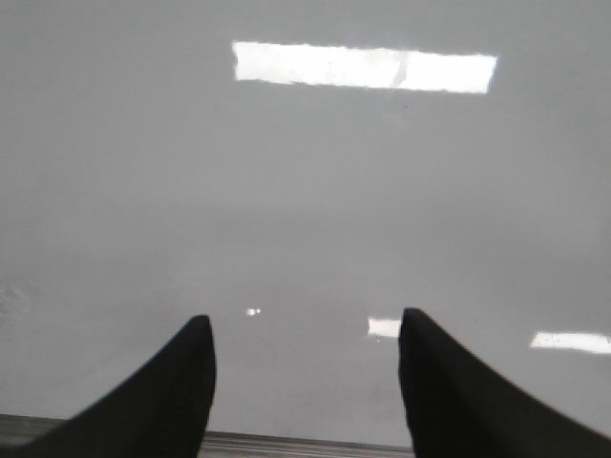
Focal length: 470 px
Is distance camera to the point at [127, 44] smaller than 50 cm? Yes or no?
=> yes
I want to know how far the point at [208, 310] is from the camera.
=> 30.7 cm
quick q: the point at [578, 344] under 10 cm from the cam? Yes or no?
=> no
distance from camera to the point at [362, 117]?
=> 32.1 cm
